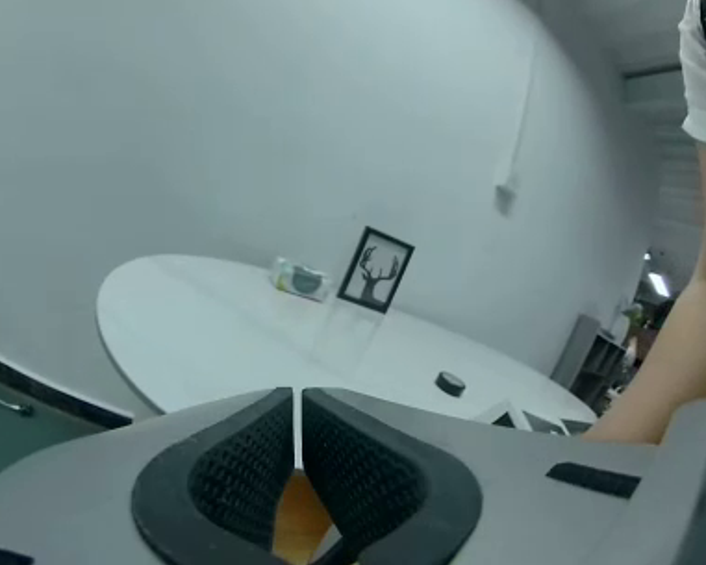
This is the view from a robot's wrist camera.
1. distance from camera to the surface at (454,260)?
101.3 centimeters
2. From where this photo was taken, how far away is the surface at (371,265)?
75.1 centimeters
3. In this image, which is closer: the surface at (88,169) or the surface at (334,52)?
the surface at (88,169)
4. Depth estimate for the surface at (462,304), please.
108.3 centimeters
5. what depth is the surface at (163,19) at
45.1 centimeters
